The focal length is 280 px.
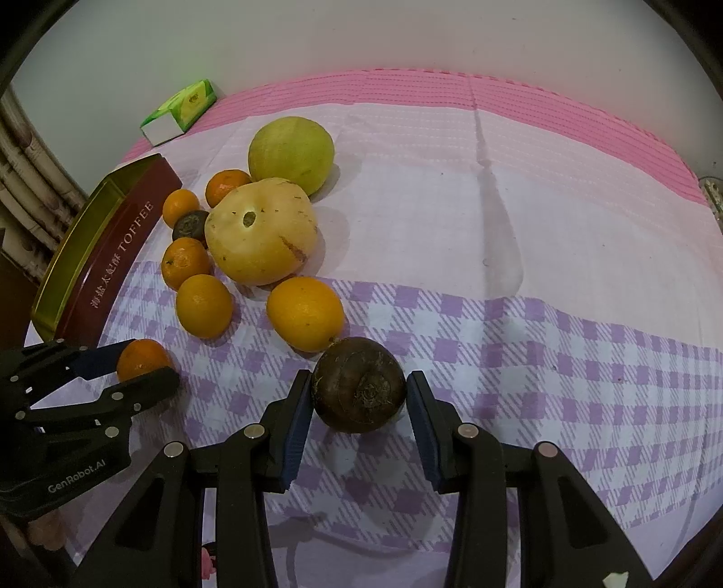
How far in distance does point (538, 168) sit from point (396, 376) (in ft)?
0.726

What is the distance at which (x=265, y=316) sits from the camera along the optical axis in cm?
15.9

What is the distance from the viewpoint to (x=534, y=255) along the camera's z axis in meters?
0.149

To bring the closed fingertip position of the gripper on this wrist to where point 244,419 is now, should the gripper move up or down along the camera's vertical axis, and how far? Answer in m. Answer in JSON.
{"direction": "down", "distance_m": 0.025}

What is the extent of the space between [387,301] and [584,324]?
124 millimetres

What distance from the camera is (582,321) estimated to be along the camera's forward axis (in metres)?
0.129

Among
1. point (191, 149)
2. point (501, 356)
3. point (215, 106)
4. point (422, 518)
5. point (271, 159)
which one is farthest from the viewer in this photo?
point (215, 106)

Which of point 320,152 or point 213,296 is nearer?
point 213,296

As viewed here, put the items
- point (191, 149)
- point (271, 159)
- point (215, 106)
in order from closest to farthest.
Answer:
point (271, 159)
point (191, 149)
point (215, 106)

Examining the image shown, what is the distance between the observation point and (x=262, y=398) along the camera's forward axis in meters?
0.139

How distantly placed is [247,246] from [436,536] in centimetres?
17.5

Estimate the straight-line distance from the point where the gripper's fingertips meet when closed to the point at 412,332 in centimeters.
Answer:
3.8

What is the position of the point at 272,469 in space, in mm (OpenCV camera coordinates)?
(-24, 44, 64)

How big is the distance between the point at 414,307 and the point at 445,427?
8.0 centimetres

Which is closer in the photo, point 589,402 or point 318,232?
point 589,402

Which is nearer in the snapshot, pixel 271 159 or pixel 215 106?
pixel 271 159

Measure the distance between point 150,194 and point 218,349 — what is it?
20.1 cm

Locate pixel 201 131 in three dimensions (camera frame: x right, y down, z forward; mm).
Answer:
(-248, -275, 320)

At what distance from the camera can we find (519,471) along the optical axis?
6.0cm

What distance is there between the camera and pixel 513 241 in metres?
0.148

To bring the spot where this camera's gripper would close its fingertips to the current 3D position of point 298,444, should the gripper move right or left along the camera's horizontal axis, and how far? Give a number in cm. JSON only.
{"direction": "left", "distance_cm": 2.1}

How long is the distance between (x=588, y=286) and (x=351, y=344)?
0.517ft

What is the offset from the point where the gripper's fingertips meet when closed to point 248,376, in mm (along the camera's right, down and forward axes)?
(-64, 2, 16)

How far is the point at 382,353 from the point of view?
0.378 ft

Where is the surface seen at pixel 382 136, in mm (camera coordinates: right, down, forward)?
(21, -159, 226)

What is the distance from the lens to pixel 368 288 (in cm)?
15.8

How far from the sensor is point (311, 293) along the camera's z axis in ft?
0.427
